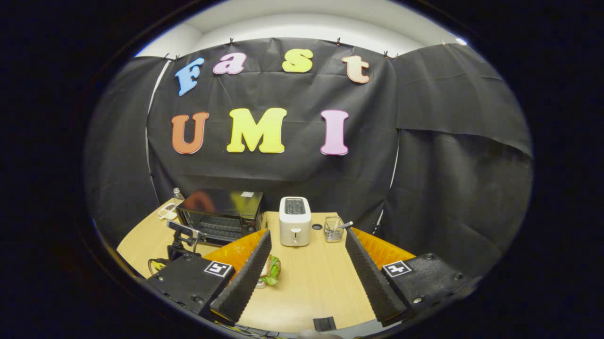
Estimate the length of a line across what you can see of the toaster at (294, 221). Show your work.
Real size ~ 11.3 cm
Edges: (279, 221), (310, 221)
Size in the image = 310 - 279 = 31 px
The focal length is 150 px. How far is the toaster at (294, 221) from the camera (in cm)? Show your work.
Depth = focal length * real size / size in the image = 150 * 11.3 / 31 = 54.7 cm
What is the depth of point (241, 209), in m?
0.49
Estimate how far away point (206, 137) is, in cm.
78.1
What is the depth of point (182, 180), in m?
0.81
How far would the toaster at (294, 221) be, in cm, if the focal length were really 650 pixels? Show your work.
Depth = focal length * real size / size in the image = 650 * 11.3 / 31 = 236.9 cm
